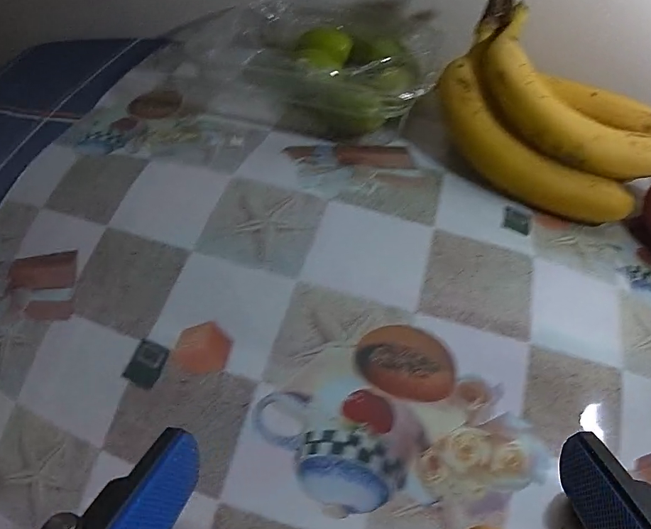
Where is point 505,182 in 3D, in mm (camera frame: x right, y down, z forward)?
(123, -59, 280)

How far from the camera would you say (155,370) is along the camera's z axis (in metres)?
0.21

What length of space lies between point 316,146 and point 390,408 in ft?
0.63

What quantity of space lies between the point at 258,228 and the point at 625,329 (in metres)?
0.24

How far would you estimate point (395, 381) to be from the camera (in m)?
0.21

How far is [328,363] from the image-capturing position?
215 mm

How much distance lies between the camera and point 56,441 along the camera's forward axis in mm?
183

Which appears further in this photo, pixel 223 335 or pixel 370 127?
pixel 370 127

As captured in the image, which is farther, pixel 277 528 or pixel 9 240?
pixel 9 240

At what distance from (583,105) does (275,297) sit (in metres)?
0.26

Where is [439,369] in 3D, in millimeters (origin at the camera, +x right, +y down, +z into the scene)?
(58, 54, 214)

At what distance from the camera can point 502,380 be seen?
0.688 ft

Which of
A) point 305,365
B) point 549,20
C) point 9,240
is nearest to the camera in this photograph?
point 305,365

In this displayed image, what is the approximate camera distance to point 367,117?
0.29 metres

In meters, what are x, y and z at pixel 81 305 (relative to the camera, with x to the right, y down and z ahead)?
(-0.145, 0.021, 0.229)

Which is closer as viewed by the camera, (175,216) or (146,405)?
(146,405)

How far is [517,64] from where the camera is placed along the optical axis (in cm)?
25.8

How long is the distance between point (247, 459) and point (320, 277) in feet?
0.35

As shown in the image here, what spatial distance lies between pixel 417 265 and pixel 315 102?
0.473 ft

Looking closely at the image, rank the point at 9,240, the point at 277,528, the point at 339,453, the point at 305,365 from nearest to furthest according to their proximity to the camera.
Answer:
the point at 277,528 < the point at 339,453 < the point at 305,365 < the point at 9,240

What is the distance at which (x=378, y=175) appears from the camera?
0.963 ft

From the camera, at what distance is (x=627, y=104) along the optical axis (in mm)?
267

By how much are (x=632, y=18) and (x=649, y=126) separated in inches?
4.48
